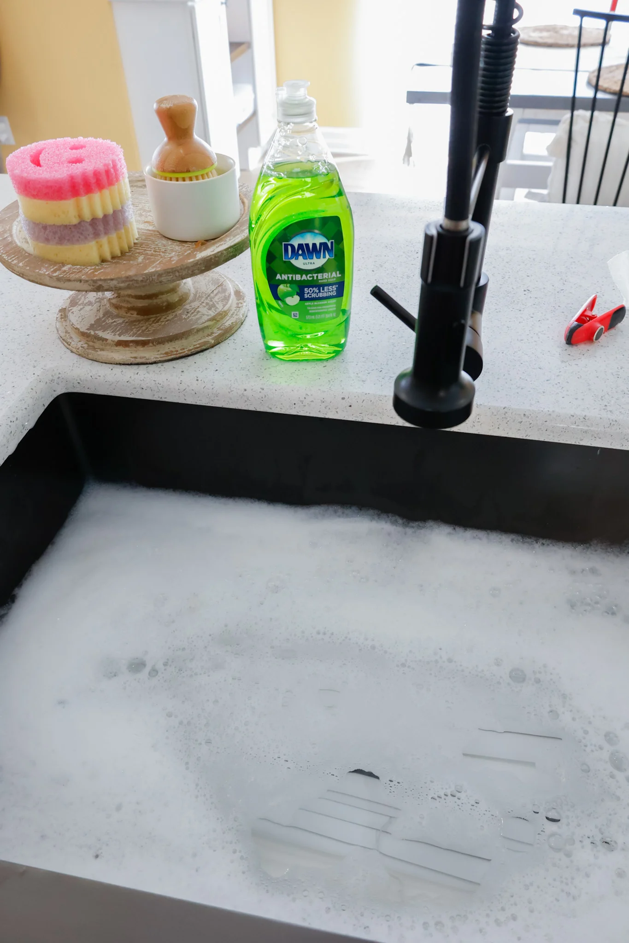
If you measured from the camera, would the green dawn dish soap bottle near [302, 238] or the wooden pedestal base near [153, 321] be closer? The green dawn dish soap bottle
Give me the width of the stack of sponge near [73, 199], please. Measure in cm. 11.0 cm
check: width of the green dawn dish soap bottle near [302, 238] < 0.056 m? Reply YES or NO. NO
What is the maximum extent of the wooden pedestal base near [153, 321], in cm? 19.7 cm
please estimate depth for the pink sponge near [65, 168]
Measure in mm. 868 mm
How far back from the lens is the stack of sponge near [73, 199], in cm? 87.1 cm
